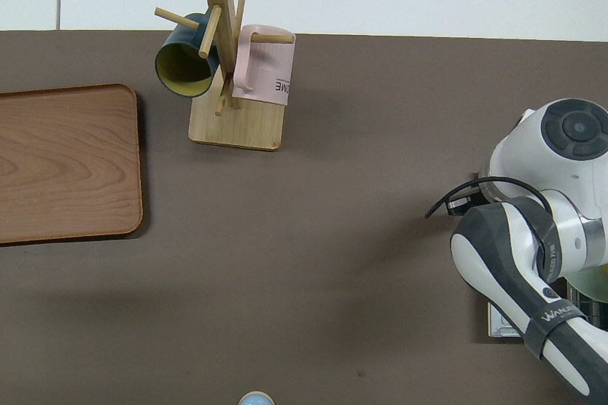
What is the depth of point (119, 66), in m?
0.882
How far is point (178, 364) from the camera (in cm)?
84.0
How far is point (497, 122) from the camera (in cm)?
87.7
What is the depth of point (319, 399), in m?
0.835
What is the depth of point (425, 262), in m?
0.849
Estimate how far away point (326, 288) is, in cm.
84.8
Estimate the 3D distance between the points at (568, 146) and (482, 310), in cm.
41.9
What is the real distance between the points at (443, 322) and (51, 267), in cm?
67.0
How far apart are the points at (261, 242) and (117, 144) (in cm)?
30.0
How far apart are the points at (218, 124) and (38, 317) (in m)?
0.448
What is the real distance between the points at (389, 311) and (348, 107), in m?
0.363
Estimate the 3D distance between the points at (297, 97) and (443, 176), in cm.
29.1
